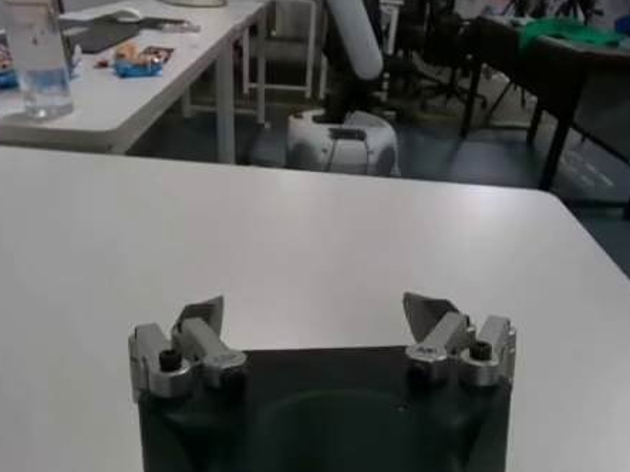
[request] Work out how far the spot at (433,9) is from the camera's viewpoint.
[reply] Looks like 349.7 cm.
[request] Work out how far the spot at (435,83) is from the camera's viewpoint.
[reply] Looks like 381.4 cm.
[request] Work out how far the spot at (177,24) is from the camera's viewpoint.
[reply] Looks like 152.0 cm.
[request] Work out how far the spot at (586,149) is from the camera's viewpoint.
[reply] Looks like 305.2 cm.
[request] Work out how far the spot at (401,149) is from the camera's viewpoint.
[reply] Looks like 290.1 cm.
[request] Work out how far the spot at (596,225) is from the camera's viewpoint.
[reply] Looks like 223.2 cm.
